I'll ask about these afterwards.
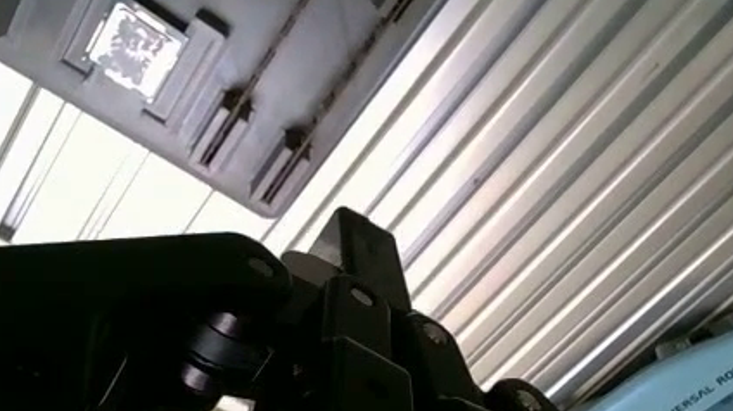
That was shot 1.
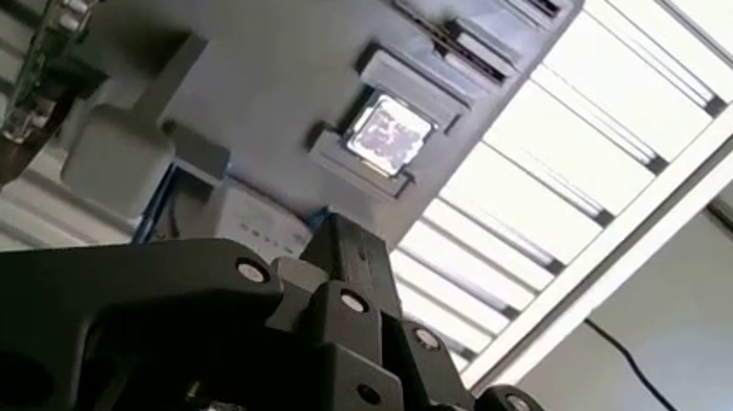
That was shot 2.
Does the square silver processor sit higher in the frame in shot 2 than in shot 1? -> No.
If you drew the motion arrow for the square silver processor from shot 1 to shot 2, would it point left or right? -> Right.
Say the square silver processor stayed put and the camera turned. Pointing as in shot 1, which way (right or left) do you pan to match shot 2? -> Left.
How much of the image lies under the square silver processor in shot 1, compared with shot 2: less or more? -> More.
